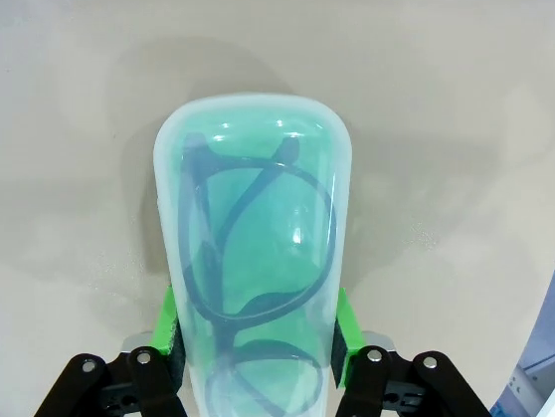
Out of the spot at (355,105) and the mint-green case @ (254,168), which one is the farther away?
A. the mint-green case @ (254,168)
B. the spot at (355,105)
B
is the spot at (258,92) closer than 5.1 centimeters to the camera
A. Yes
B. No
B
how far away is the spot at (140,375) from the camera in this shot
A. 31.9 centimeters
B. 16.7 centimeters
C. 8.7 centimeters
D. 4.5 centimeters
C
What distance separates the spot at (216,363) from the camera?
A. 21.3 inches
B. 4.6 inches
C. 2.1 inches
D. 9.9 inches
B
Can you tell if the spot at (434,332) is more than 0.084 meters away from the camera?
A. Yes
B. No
A
